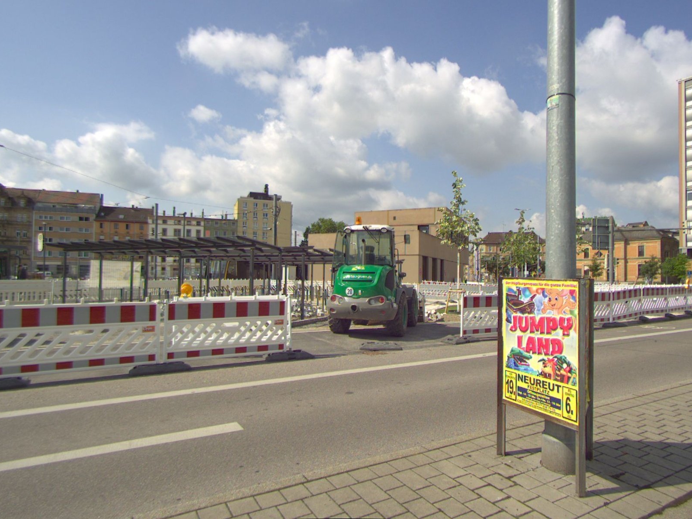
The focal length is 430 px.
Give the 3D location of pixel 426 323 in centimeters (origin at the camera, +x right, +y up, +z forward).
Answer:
(235, -180, 1241)

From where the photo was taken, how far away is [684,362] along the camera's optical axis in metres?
6.73

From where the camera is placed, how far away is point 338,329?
35.9ft

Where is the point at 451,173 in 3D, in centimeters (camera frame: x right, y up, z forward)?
(461, 360, 1866)

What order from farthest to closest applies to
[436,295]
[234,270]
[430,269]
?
[430,269]
[234,270]
[436,295]

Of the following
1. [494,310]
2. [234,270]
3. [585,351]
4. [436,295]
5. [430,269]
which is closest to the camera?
[494,310]

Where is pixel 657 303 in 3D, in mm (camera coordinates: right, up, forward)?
(11310, -1540, 15501)

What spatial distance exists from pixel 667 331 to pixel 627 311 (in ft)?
10.7

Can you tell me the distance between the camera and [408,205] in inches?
1581

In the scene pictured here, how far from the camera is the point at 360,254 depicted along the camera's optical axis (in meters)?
10.4

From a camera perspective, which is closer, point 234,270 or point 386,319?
point 386,319

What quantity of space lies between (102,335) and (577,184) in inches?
452

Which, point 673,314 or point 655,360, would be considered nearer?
point 655,360

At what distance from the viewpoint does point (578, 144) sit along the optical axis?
2.80 metres

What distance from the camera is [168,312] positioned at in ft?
22.3

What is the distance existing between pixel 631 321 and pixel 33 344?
16.0 m

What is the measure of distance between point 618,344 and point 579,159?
24.6 feet

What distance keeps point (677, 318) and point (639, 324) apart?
3.07 meters

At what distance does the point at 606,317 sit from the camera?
13.4 metres

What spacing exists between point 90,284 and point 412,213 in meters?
28.2

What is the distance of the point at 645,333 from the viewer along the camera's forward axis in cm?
1072

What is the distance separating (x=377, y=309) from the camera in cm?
976

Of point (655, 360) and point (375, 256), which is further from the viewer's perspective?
point (375, 256)
